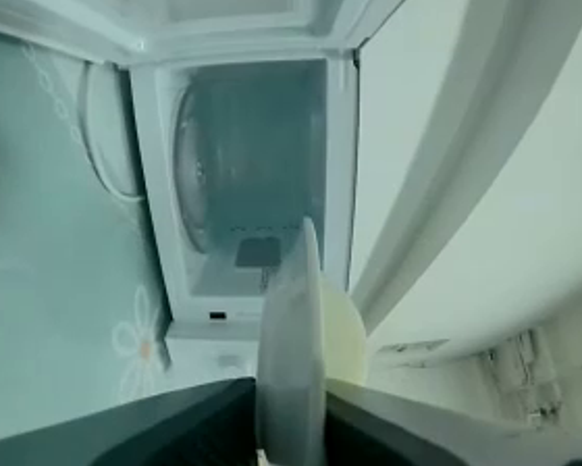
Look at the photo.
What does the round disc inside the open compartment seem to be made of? Clear glass
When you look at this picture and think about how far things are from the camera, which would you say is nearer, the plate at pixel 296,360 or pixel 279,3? the plate at pixel 296,360
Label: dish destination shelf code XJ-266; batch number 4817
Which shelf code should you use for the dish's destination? XJ-266
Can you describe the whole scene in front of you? The view is turned sideways and has a greenish tint, with an open white microwave in the middle and its round turntable visible inside. My dark gripper fingers hold a pale dish seen nearly edge-on, with something yellowish beside it. On the left is a pale blue-green surface with a white flower design and a cable, and on the right is a large smooth white surface.
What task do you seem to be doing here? Moving a dish into or out of a microwave
